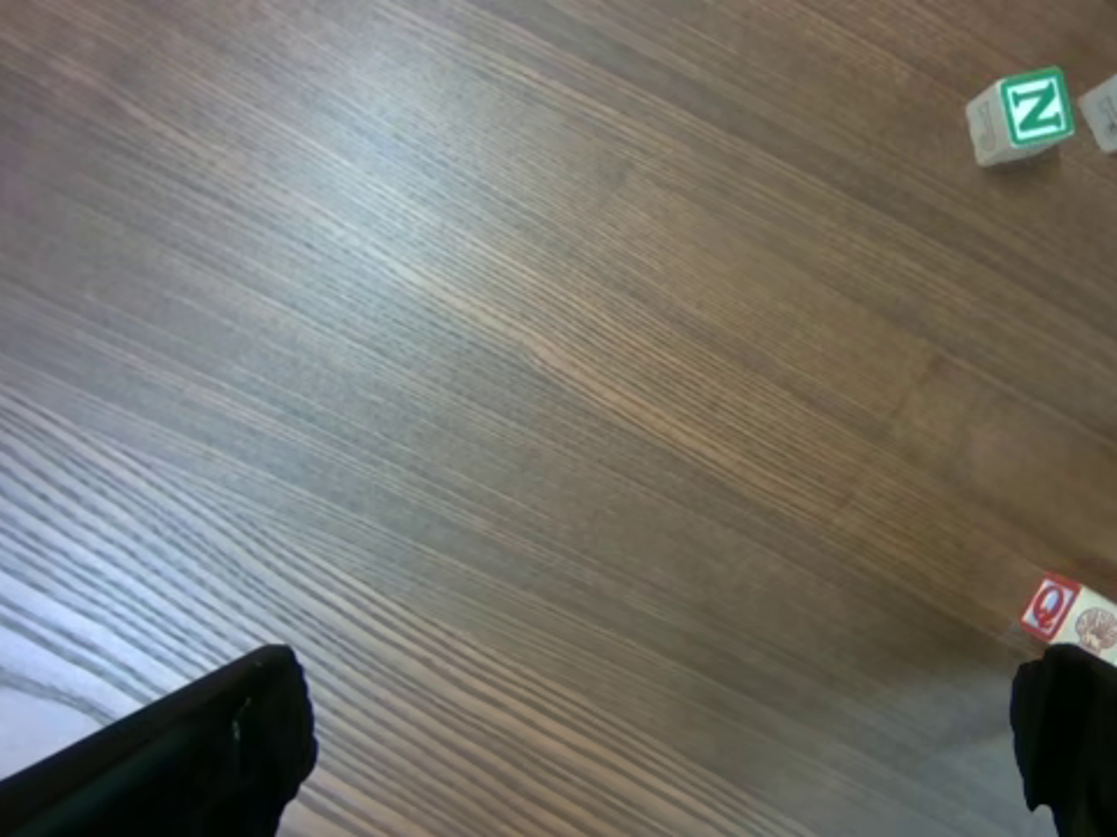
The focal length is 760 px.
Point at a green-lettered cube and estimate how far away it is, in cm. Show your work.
Location: (1022, 119)
Edge pixels: (1010, 76), (1028, 153)
Apparent span = √((1028 - 1010)² + (153 - 76)²) = 79 px
Real span ≈ 3.3 cm
Depth = focal length · real span / apparent span = 760 · 3.3 / 79 = 31.7 cm
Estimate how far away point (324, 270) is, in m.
0.327
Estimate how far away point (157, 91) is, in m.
0.320
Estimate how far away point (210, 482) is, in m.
0.326
